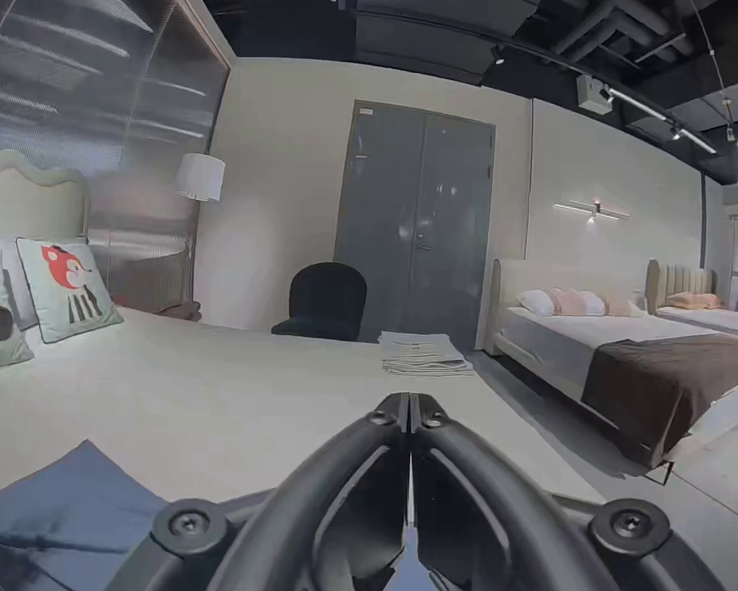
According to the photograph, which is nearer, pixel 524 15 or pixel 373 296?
pixel 524 15

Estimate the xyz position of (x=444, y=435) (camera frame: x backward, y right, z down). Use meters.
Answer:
(-0.084, 0.021, 0.041)

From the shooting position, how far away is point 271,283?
279.5cm

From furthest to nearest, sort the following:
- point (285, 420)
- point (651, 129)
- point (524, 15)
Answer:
point (651, 129) → point (524, 15) → point (285, 420)

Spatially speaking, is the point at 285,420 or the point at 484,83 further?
the point at 484,83

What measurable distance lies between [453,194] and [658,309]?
3.091 m

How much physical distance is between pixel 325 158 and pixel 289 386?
2.369 metres

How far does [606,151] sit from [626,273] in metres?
1.536

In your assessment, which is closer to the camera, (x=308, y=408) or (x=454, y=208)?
(x=308, y=408)

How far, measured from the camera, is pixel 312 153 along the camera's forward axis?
2.670 meters

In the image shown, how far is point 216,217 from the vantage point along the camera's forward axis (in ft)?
8.762

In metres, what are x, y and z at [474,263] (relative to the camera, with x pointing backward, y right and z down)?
(-2.900, 1.011, -0.302)

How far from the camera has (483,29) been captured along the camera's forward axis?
174.4 cm

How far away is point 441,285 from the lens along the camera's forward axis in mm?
2920

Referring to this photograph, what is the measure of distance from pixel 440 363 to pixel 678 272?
14.455 ft

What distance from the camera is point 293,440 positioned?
1.960 ft

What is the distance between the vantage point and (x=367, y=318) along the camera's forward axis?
2.920m

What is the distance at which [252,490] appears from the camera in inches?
17.12

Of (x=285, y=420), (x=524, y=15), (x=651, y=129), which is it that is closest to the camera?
(x=285, y=420)

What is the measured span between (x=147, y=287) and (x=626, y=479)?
10.319ft

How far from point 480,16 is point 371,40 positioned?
101.0 centimetres

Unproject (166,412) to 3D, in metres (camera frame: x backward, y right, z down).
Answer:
(-0.593, -0.456, 0.267)

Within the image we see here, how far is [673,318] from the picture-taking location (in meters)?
2.510
